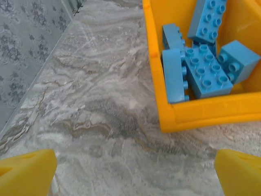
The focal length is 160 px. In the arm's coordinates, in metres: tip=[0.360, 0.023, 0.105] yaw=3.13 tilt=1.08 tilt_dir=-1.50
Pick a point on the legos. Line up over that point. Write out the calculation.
Legos: at (200, 73)
Where the gripper would land: (148, 182)
Gap right in the picture ≈ 0.064 m
Gap up in the picture ≈ 0.092 m
Picture right, in the arm's axes = (cos(yaw), sin(yaw)) = (cos(3.13), sin(3.13)) = (-1.000, 0.012)
Picture up, in the arm's axes = (-sin(yaw), cos(yaw)) = (-0.012, -1.000)
Move = gap right × picture right + gap up × picture up = 0.064 × (-1.000, 0.012) + 0.092 × (-0.012, -1.000) = (-0.065, -0.091) m
New position = tip + move = (0.360, 0.023) + (-0.065, -0.091) = (0.295, -0.068) m
Length of the move = √((-0.065)² + (-0.091)²) = 0.112 m
Already lined up (within 0.02 m)? 0.112 ≥ 0.02, so no
